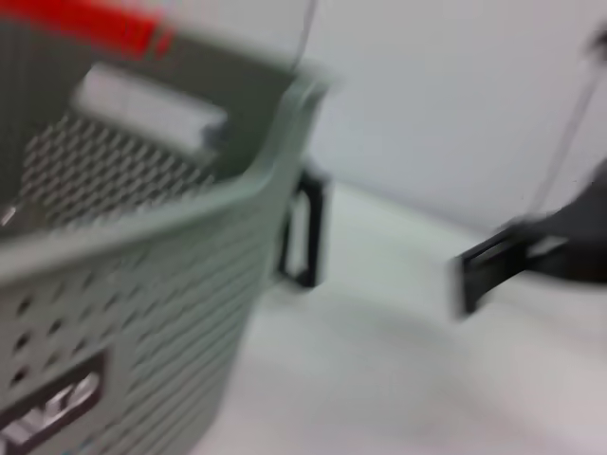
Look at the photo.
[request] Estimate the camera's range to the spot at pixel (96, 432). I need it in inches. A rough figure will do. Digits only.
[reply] 8
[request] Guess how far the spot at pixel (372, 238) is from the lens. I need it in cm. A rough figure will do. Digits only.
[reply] 76
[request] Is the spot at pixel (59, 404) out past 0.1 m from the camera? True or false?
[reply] true
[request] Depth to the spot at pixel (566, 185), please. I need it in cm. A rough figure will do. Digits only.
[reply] 78
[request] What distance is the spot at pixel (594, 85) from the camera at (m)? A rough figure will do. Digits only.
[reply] 0.73
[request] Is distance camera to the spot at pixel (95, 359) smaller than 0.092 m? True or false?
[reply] false
